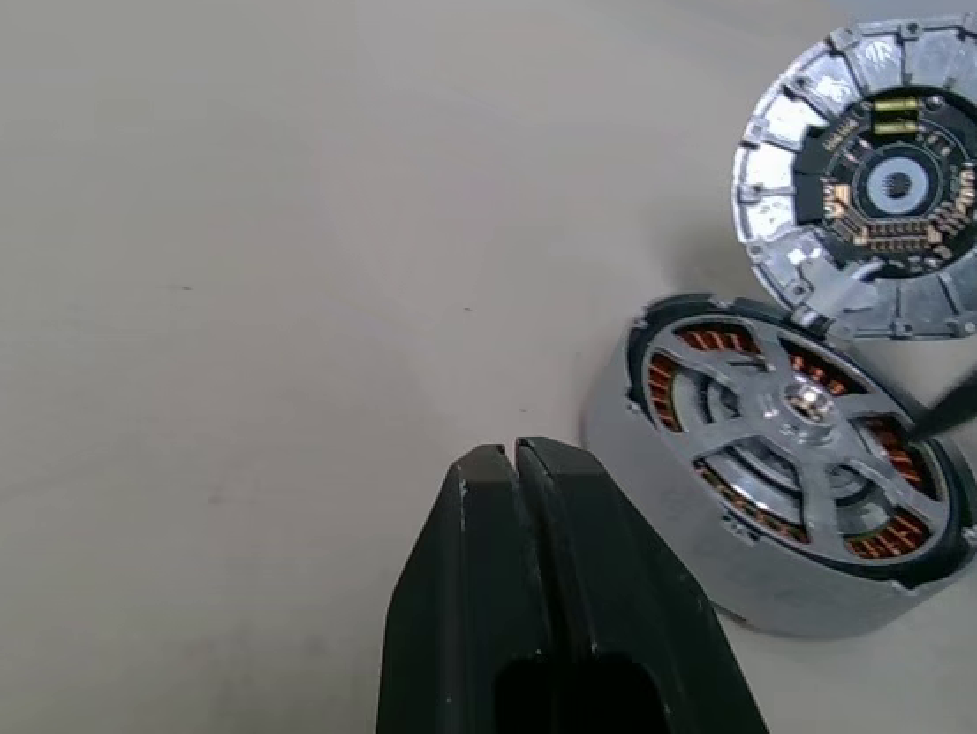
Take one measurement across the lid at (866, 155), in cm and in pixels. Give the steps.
Physical size ~ 8.2 cm
Endpoints: (866, 23), (866, 336)
Size in pixels = 336 - 23 = 313 px
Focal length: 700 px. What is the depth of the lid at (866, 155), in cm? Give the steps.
Distance from the camera = focal length * physical size / size in pixels = 700 * 8.2 / 313 = 18.3 cm
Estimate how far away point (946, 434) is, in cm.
17.4
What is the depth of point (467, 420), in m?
0.172
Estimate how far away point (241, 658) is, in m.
0.119
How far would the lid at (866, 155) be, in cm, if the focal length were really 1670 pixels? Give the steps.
Distance from the camera = focal length * physical size / size in pixels = 1670 * 8.2 / 313 = 43.8 cm
